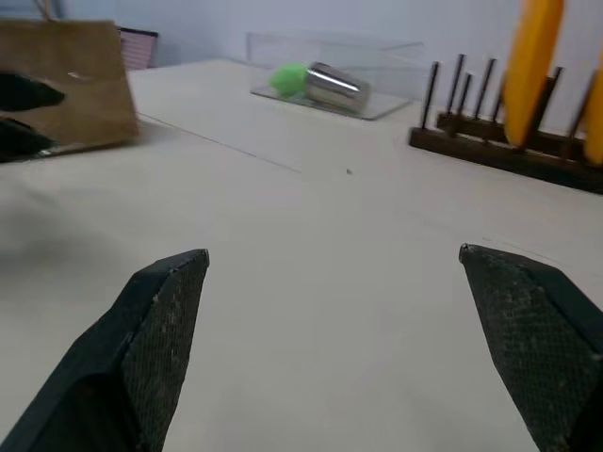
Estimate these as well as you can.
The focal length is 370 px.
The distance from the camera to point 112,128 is 16 in.
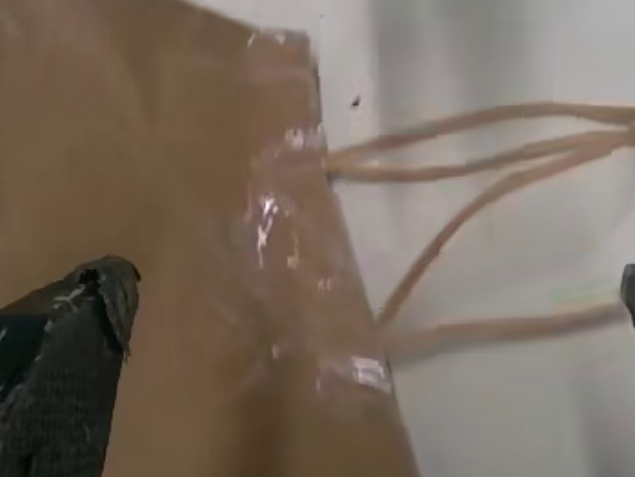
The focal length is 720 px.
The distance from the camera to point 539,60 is 9 in.
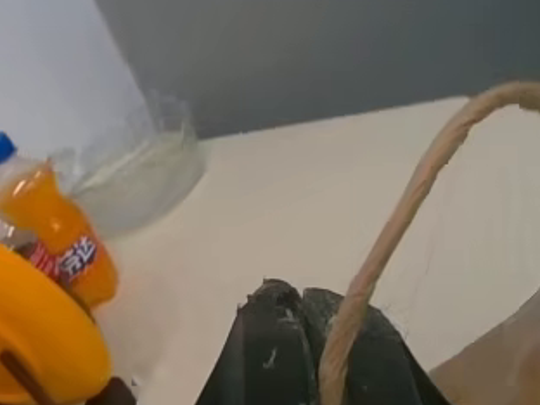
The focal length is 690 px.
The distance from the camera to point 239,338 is 3 in.
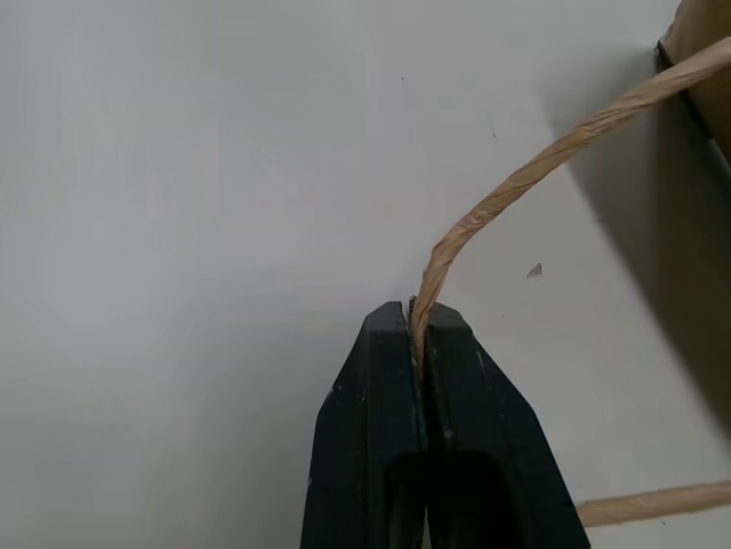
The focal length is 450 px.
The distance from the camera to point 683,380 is 4 in.
